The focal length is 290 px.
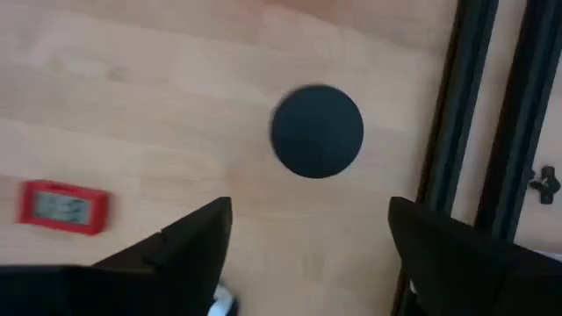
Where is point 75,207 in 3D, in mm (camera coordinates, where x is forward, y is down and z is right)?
(226, 39, -166)

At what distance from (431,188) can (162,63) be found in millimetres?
235

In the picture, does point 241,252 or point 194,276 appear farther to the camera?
point 241,252

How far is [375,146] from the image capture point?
0.23 metres

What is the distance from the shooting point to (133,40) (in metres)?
0.23

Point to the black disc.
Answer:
(317, 131)

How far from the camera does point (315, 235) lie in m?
0.24

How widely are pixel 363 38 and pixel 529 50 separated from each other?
0.397 ft

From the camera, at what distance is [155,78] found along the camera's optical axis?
0.23 m

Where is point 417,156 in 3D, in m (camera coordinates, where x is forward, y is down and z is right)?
(0.231, -0.002, 0.109)

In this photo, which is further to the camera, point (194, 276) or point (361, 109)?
point (361, 109)

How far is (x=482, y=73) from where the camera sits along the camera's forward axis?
8.25 inches

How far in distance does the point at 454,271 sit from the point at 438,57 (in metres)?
0.21

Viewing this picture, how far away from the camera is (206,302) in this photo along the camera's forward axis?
0.272ft

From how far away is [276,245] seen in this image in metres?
0.24

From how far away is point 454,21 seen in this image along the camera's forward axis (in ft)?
0.73

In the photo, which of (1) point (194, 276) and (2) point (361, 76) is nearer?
(1) point (194, 276)

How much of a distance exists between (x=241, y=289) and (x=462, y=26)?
0.903 feet
